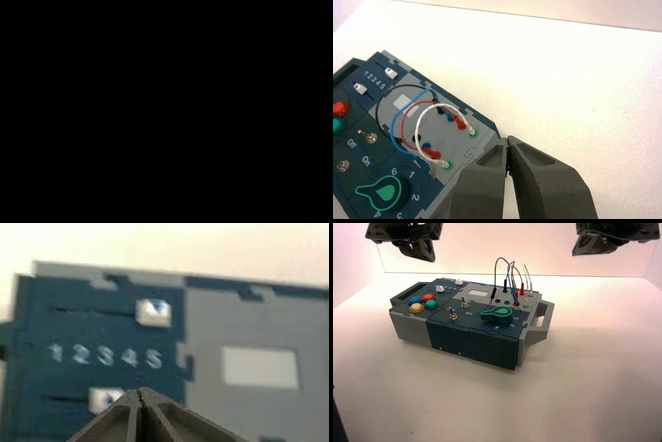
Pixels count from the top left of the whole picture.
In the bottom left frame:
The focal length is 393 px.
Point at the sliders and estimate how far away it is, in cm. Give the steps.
Location: (154, 310)
Edges: (136, 313), (171, 313)
Size in pixels = 171 - 136 = 35 px
True size ≈ 2.1 cm
Distance = focal length · true size / size in pixels = 393 · 2.1 / 35 = 23.6 cm
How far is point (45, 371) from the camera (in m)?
0.233
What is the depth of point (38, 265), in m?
0.252
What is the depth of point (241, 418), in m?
0.237
